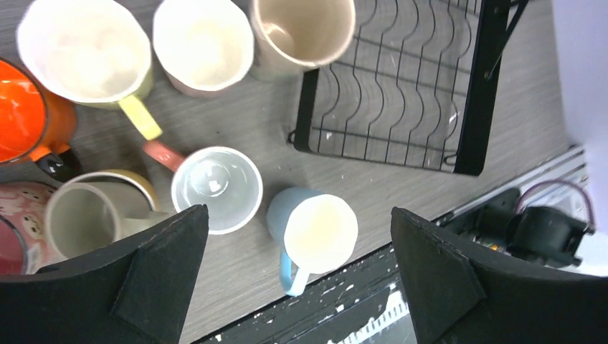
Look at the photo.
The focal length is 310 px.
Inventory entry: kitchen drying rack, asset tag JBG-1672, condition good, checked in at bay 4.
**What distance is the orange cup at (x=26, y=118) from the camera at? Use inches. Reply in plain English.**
Seen from the camera, the orange cup at (x=26, y=118) lies at a depth of 12 in.

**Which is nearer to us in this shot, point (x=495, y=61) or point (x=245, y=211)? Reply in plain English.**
Comparing point (x=495, y=61) with point (x=245, y=211), the nearer to the camera is point (x=245, y=211).

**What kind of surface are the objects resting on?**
They are resting on a grey, speckled surface.

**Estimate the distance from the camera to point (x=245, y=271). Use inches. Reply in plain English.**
The distance from the camera to point (x=245, y=271) comes out to 16 in.

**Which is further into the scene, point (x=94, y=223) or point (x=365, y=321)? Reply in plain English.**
Of the pair point (x=94, y=223) and point (x=365, y=321), the one farther out is point (x=365, y=321).

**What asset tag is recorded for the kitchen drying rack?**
JBG-1672

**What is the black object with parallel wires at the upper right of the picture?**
A wire rack

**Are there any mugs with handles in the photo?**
Yes, there are mugs with handles in view.

